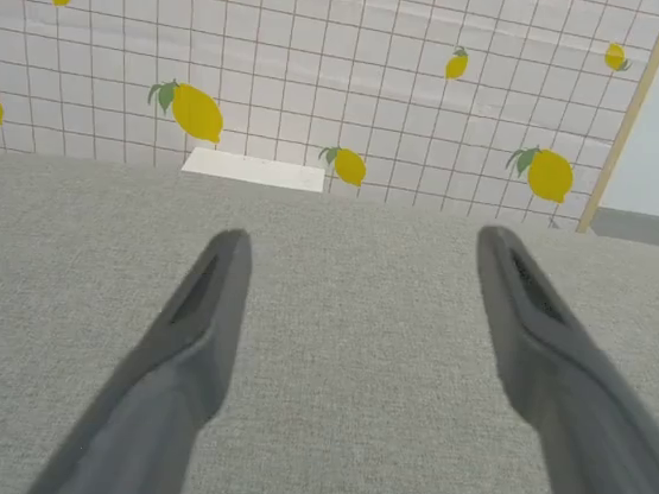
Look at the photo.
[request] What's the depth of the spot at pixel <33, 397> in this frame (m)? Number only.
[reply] 0.252
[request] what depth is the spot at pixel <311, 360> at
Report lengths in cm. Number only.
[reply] 28.7
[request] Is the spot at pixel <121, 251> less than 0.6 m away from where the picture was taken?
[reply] yes
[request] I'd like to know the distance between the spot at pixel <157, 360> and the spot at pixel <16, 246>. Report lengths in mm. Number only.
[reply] 298
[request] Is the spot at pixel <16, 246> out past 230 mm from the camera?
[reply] yes
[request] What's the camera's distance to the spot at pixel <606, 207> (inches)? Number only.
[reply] 45.2
